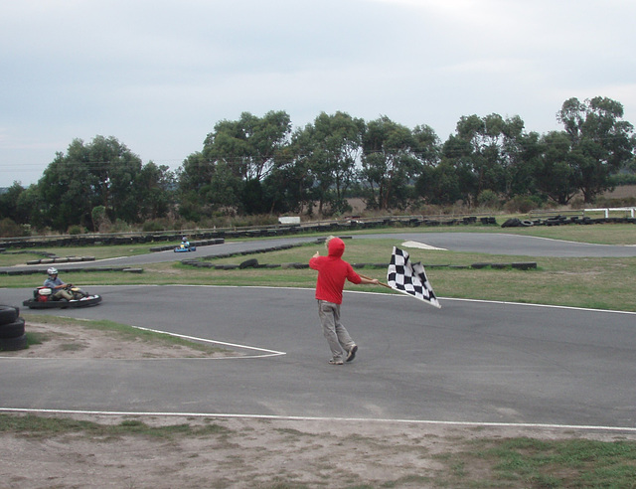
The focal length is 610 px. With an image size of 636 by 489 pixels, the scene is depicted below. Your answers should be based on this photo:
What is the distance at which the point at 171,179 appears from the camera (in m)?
68.1

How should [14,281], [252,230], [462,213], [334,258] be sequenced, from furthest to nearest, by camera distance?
[462,213], [252,230], [14,281], [334,258]

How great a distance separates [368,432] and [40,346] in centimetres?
619

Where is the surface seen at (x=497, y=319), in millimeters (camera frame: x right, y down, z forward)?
(3298, 1380, 11227)

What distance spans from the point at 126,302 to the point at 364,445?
1152 cm

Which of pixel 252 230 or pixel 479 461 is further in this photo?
pixel 252 230

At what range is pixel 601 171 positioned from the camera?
75.2 meters

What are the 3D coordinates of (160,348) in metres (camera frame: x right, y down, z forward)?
(-2.48, 1.63, 9.60)

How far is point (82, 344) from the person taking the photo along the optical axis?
31.9ft

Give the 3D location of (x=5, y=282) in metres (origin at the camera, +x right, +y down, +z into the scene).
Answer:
(-11.08, 1.36, 21.64)

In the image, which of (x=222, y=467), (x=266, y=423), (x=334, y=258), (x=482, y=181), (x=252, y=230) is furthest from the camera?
(x=482, y=181)

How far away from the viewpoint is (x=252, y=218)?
49812mm

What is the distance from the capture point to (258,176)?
64562 mm

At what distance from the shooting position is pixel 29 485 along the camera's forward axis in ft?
13.3

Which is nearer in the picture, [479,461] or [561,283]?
[479,461]

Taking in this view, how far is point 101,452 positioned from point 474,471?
2.91 m

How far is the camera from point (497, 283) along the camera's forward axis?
51.9ft

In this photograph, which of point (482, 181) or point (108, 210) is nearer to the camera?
point (108, 210)

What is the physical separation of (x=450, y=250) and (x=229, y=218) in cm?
3030

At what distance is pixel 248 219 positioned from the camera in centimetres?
4925

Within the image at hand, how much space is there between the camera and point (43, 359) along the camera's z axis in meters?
8.31

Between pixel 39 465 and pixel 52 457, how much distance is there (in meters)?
0.21

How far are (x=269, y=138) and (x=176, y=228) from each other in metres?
19.3
